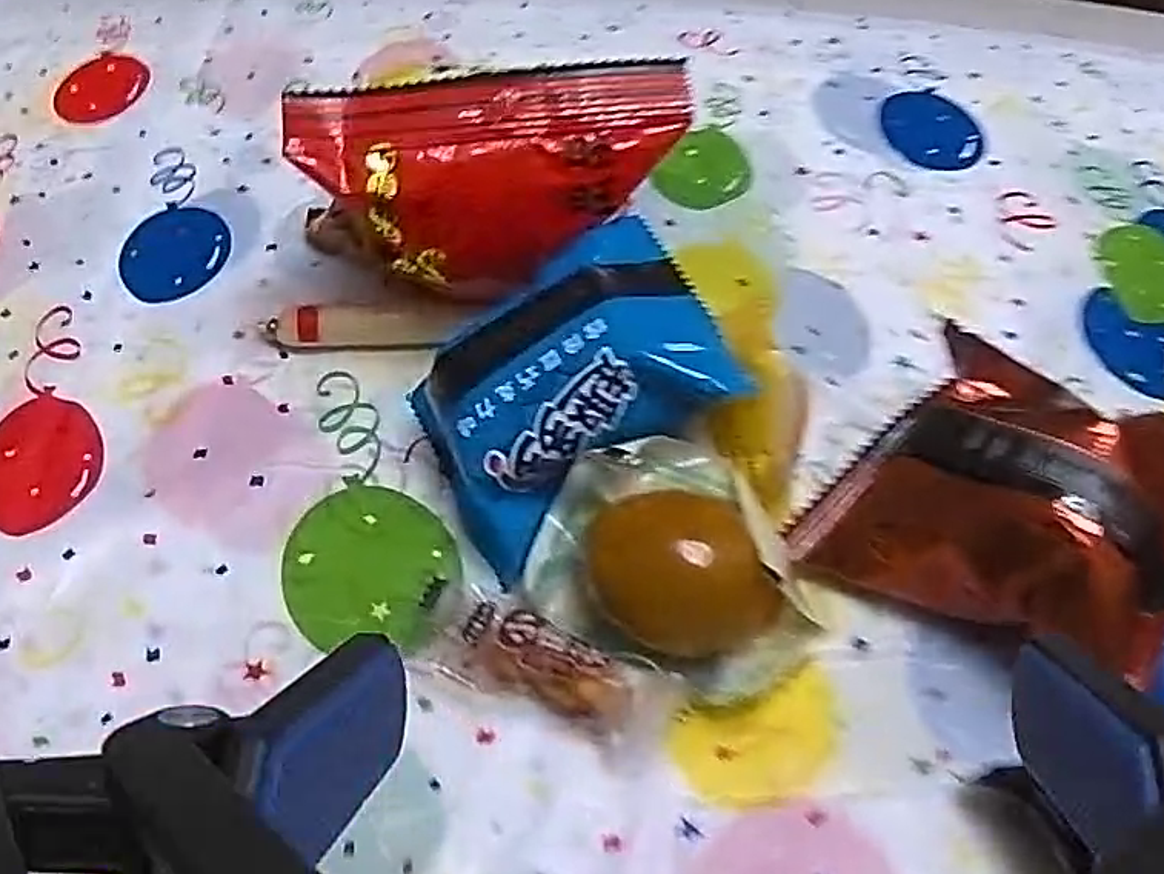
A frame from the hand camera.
Sorting the egg at (675, 570) and the blue packet at (598, 354) by pixel row counted from the top, smallest first, which ends up first in the list: the egg at (675, 570) or the blue packet at (598, 354)?
(A) the egg
(B) the blue packet
=> (B)
Would a line sliding down from the top of the photo reach the blue packet at (598, 354) before the egg at (675, 570)?
(A) yes
(B) no
=> (A)
